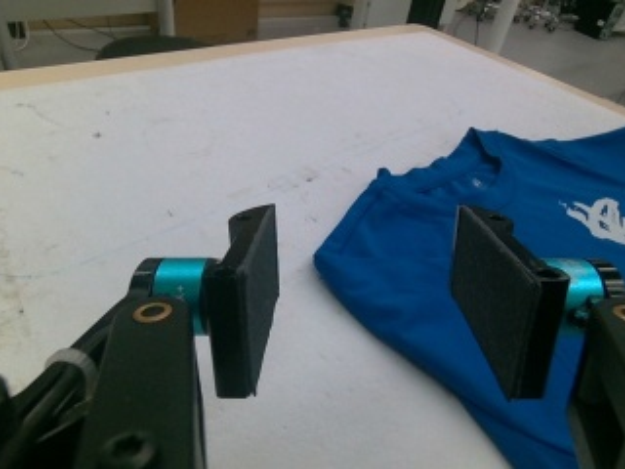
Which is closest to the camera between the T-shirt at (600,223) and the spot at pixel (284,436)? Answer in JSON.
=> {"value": "spot at pixel (284,436)"}
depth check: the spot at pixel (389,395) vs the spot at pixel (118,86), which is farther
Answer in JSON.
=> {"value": "spot at pixel (118,86)"}
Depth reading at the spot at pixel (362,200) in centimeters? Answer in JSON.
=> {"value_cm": 27.1}
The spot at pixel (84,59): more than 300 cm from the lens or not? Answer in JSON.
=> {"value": false}
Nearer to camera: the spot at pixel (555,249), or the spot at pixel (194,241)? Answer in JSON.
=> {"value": "spot at pixel (194,241)"}
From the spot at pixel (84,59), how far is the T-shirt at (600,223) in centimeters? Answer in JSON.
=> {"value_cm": 212.6}
